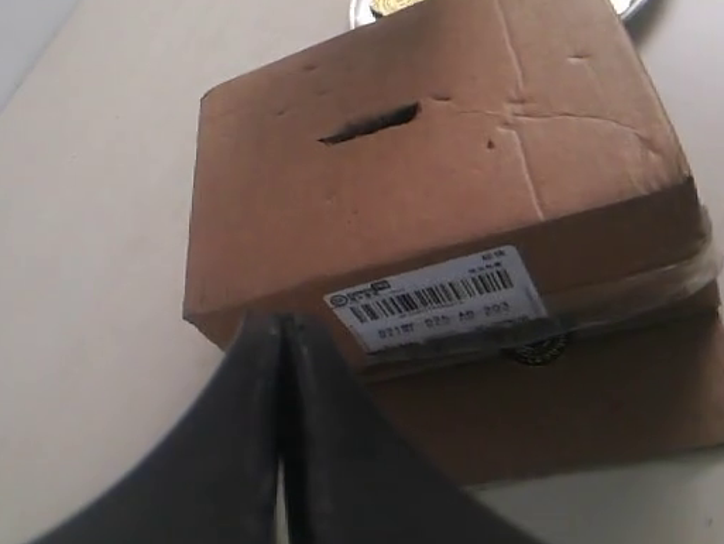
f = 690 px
Input: How wide must the gripper open to fit around the box at pixel (469, 157)? Tell me briefly.
Output: Roughly 19.4 centimetres.
